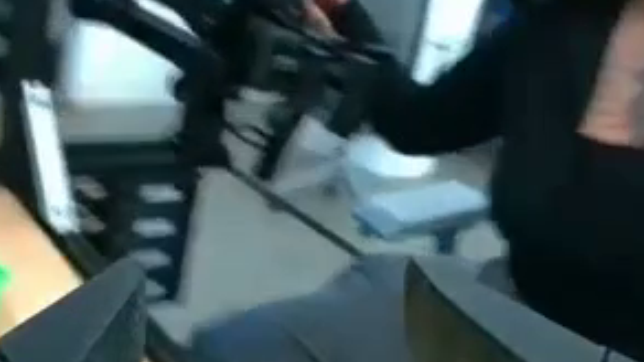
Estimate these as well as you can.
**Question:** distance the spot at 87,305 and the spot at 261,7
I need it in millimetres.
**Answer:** Roughly 740 millimetres

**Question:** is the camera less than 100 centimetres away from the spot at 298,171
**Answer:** No

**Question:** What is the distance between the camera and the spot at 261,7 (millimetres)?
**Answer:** Roughly 793 millimetres

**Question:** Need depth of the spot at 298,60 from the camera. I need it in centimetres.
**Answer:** Roughly 76.4 centimetres

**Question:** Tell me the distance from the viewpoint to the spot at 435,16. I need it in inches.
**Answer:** Roughly 132.2 inches

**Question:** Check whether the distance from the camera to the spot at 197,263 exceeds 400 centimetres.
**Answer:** No

